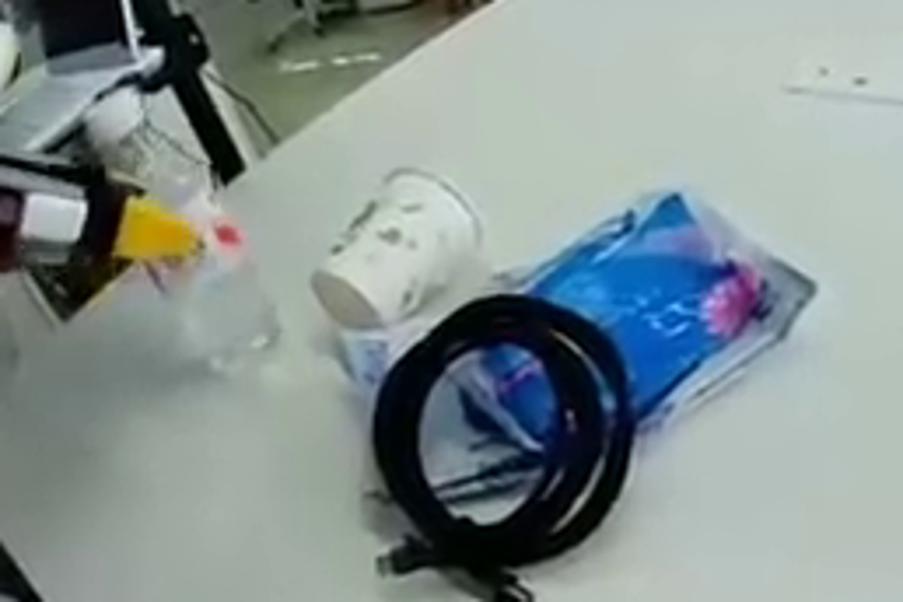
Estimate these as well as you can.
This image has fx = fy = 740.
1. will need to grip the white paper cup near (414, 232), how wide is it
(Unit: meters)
Around 0.059 meters
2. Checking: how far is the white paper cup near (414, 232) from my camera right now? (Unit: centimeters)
Around 39.1 centimeters
